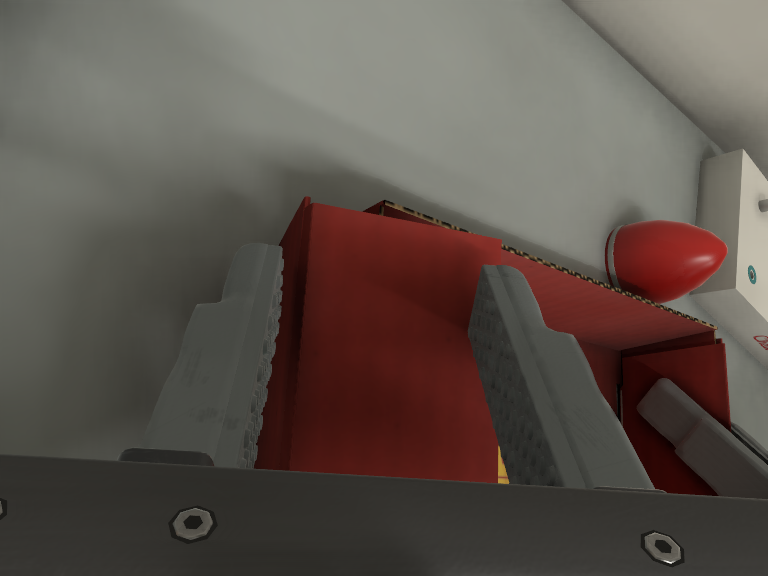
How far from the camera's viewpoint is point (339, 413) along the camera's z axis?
159 mm

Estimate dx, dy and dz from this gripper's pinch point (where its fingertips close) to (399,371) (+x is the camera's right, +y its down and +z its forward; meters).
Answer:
(0.005, 0.020, 0.000)

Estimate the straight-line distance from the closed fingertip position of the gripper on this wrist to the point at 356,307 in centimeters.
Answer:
0.7

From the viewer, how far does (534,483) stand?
11.0cm

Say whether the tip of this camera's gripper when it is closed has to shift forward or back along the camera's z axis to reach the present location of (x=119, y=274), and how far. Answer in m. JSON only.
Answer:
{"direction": "forward", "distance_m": 0.025}

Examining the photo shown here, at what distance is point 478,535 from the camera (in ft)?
0.24

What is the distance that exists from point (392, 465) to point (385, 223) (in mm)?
60

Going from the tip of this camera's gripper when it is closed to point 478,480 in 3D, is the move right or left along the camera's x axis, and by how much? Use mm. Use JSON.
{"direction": "right", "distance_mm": 24}

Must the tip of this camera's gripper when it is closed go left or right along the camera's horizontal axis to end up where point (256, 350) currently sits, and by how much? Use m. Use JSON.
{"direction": "left", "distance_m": 0.021}

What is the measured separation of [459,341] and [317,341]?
0.04m

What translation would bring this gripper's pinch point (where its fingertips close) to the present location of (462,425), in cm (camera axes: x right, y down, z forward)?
(2.1, 3.3, 0.1)

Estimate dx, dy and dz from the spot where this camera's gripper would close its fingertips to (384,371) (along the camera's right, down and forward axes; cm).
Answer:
(0.1, 2.0, 0.0)

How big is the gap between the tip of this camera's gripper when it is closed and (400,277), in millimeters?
9

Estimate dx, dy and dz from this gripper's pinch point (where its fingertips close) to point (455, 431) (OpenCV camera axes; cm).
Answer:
(1.9, 3.5, 0.0)

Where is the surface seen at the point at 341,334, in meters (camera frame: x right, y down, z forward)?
(-0.010, 0.011, 0.164)

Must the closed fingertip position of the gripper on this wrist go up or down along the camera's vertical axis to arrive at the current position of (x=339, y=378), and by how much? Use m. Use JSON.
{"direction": "down", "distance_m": 0.021}

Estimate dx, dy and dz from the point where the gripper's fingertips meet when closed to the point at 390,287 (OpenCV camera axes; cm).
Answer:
(0.3, -0.1, 0.5)

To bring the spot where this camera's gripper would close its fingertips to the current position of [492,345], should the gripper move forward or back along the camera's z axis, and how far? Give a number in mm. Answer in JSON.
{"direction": "back", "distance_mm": 21}

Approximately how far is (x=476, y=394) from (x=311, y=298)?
0.156 feet

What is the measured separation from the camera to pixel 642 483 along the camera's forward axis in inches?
3.96
